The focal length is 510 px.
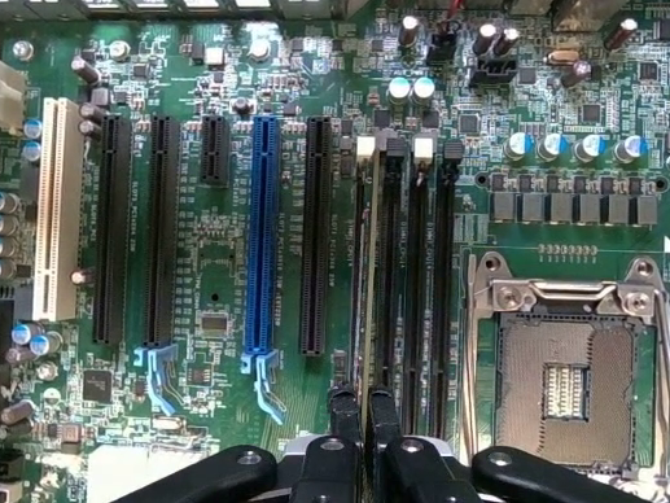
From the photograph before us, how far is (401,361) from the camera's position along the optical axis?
193 mm

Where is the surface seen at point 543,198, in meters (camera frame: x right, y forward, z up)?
(0.078, 0.192, 0.020)

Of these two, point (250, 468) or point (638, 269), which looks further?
point (638, 269)

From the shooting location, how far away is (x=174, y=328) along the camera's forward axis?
0.200 metres

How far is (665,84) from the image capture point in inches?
7.74

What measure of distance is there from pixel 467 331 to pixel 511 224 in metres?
0.044

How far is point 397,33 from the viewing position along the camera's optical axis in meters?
0.202

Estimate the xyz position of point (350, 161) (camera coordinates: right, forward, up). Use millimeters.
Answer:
(6, 200, 35)

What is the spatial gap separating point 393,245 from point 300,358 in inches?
2.22

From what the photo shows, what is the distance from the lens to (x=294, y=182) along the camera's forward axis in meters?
0.201

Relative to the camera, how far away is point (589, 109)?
7.75 inches

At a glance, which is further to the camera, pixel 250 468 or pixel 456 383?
pixel 456 383

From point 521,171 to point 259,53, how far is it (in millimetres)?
112

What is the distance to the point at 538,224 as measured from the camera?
19.5cm

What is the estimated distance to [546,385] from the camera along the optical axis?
19.1cm

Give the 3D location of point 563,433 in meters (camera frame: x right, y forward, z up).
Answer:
(0.085, 0.189, -0.068)

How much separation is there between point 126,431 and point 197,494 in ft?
0.425

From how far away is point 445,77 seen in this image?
20.0 cm

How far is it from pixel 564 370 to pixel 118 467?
0.173 metres

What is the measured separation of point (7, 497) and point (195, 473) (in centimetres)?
15.1
